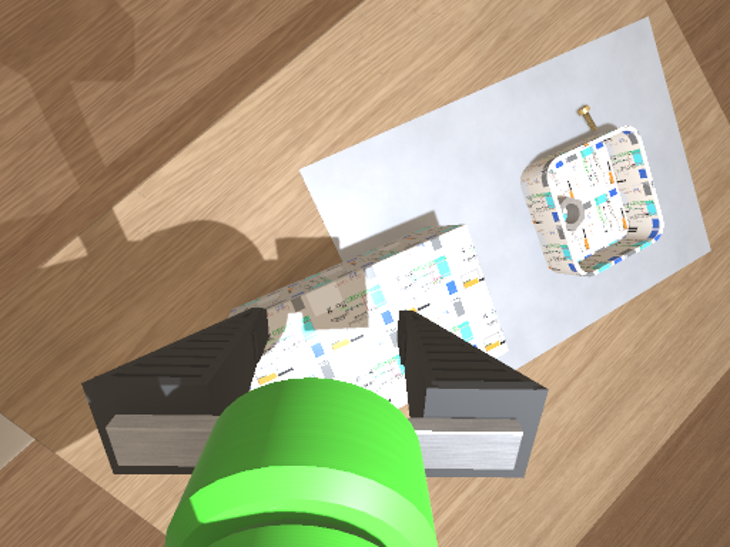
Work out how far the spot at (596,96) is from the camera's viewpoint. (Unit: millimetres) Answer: 413 mm.
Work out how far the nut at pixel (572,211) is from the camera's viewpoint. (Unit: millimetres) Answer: 407 mm.
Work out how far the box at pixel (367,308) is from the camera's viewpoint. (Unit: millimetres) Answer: 288 mm.
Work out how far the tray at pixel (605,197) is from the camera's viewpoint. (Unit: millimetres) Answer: 425 mm.
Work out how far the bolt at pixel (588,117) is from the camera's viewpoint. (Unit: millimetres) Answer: 404 mm.
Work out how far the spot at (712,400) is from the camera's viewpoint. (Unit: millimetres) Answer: 1381 mm.
